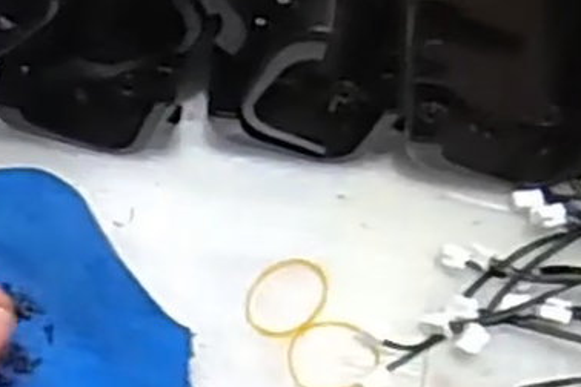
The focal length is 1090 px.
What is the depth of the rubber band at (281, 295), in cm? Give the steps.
Edges: (245, 298), (328, 298)
Physical size ~ 2.9 cm
Size in pixels = 328 - 245 = 83 px
Distance from the camera = focal length * physical size / size in pixels = 1090 * 2.9 / 83 = 38.1 cm
